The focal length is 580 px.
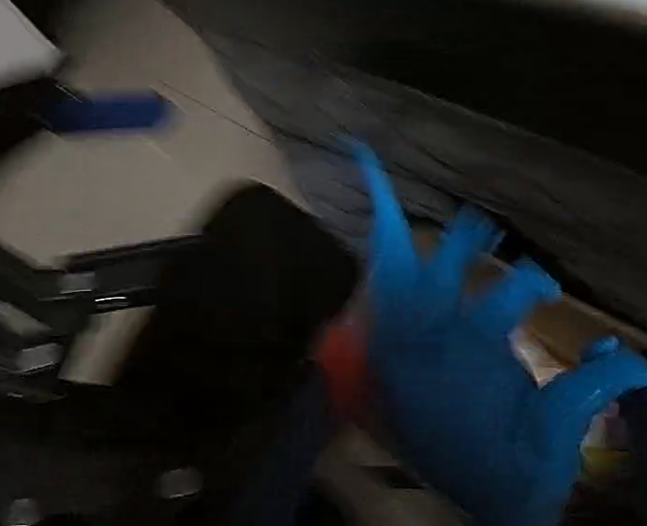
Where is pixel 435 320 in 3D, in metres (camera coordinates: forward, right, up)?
(0.117, 0.023, -0.012)

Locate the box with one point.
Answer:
(566,335)

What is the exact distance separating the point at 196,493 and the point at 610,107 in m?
0.137

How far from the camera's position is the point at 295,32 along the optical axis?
0.251 meters

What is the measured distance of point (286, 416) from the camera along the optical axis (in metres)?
0.106

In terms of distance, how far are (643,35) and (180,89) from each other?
1.736 m

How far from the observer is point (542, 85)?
15.4cm

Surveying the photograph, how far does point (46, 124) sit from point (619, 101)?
0.196m

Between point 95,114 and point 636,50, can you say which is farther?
point 95,114

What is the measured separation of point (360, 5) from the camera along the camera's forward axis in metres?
0.182

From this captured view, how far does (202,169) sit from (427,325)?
4.627ft

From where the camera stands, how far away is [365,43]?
212 millimetres

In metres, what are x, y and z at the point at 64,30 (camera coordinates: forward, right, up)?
(2.548, -1.384, 1.107)

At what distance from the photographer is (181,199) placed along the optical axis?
4.768 ft

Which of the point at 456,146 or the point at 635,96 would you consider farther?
the point at 456,146

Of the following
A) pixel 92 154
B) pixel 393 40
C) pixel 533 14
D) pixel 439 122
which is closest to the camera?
pixel 533 14

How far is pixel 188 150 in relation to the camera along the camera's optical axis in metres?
1.535

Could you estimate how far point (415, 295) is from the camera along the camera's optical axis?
0.401 ft
